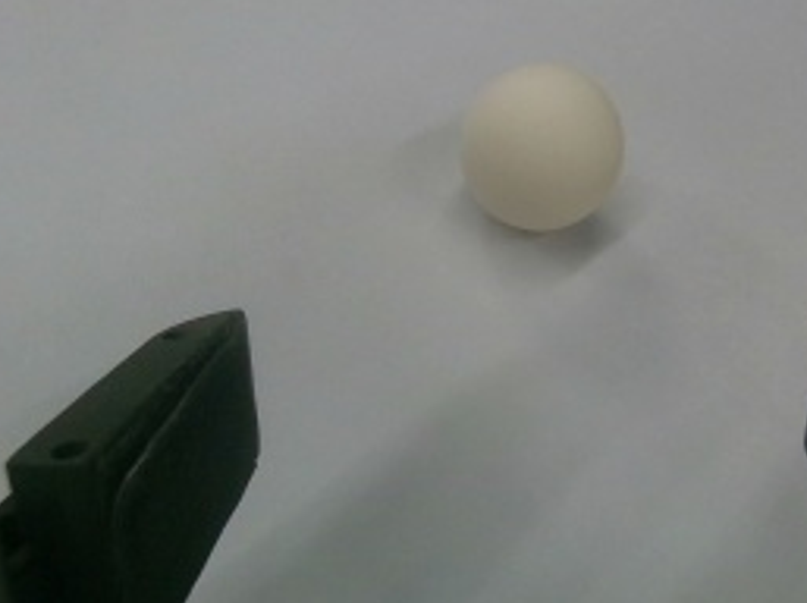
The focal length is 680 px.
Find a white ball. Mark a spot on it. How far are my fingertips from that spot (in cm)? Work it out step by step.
Where the fingertips would meet: at (523, 346), depth ~ 11.4 cm
White ball: at (541, 158), depth ~ 15.1 cm
Ahead = object depth - fingertip depth = 15.1 - 11.4 = 3.7 cm
Right of the fingertips ~ 0.7 cm
Down from the fingertips ~ -3.9 cm
Straight-line distance = sqrt(ahead**2 + right**2 + down**2) = sqrt(3.7**2 + 0.7**2 + (-3.9)**2) = 5.4 cm
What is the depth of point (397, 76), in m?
0.208
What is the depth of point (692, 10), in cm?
24.8
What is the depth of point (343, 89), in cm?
20.2
